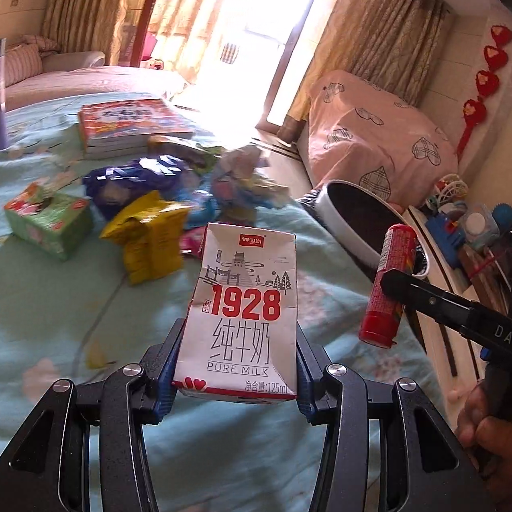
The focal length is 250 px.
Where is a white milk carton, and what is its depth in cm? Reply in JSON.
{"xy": [237, 352], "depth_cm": 8.9}
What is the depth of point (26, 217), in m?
0.153
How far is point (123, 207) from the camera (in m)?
0.190
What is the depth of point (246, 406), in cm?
13.6
